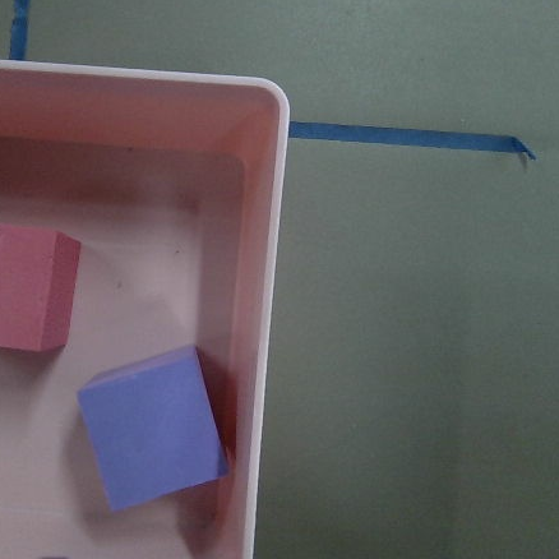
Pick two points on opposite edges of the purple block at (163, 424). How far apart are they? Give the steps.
Real size ≈ 6.1 cm
Edge pixels: (93, 446), (211, 410)
Size in the image = √((211 - 93)² + (446 - 410)²) = 123 px
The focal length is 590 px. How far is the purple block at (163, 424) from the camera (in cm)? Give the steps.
Distance = focal length × real size / size in the image = 590 × 6.1 / 123 = 29.3 cm
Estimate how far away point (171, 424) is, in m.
0.293
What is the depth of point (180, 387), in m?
0.295
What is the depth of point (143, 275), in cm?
35.6
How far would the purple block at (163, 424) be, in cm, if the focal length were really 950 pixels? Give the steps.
Distance = focal length × real size / size in the image = 950 × 6.1 / 123 = 47.1 cm
